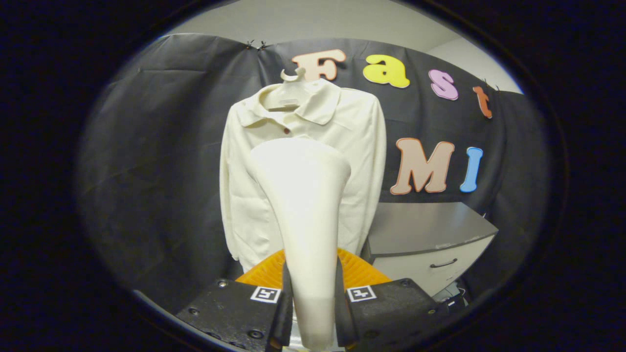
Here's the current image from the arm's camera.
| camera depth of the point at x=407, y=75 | 53 centimetres. |
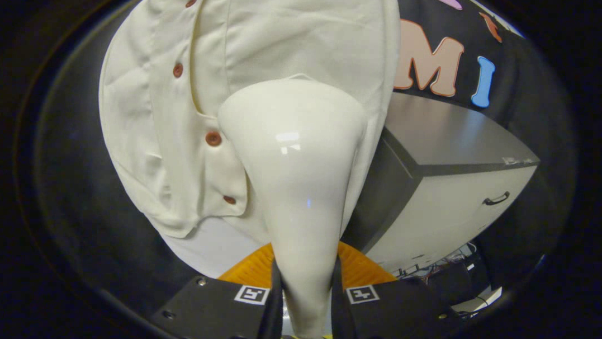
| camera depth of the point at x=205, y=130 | 15 centimetres. |
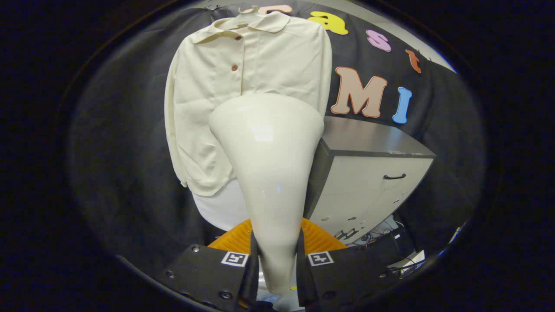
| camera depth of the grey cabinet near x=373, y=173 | 32 centimetres. |
